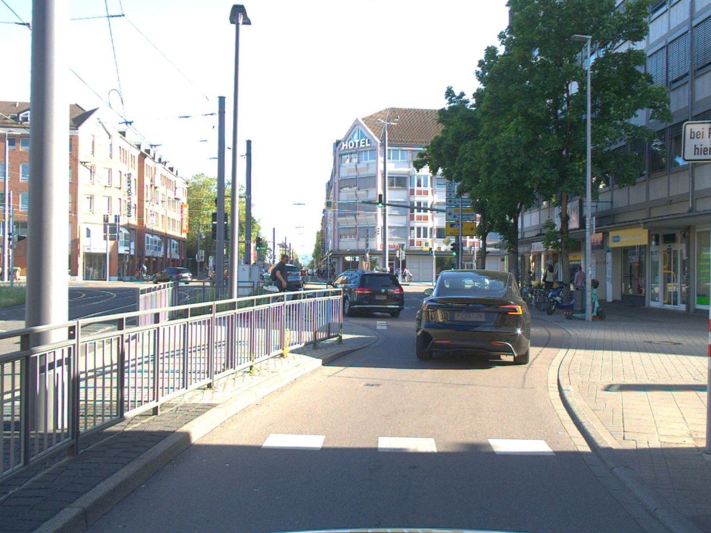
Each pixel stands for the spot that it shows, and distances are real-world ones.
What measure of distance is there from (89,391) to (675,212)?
26.4 metres

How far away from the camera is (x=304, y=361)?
10655 millimetres

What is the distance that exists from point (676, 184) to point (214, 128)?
1732cm

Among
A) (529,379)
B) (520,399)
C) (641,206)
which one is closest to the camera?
(520,399)

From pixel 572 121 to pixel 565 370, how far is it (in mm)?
15054

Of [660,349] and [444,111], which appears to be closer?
[660,349]

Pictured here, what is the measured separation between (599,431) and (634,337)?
10791mm

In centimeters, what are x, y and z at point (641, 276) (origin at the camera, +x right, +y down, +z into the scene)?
(1238, 44, 3086)

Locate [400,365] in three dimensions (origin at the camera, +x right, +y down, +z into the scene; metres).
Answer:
(0.70, 1.47, 11.15)

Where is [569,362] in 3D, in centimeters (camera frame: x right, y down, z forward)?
(354, 152, 1183)

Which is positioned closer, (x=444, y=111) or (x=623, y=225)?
(x=623, y=225)

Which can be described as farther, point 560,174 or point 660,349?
point 560,174

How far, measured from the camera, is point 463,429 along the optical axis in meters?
6.90

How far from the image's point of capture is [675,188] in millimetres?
27193

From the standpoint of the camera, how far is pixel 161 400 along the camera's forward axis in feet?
22.0

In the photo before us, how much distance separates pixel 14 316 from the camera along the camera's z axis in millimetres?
21045

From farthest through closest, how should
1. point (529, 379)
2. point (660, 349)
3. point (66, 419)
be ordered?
1. point (660, 349)
2. point (529, 379)
3. point (66, 419)

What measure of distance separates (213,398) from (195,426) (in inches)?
52.3

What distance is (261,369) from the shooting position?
32.0 ft

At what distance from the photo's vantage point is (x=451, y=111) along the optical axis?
1351 inches

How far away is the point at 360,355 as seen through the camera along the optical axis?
12.2 m

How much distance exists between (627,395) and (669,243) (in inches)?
836

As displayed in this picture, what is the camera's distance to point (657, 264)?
1155 inches
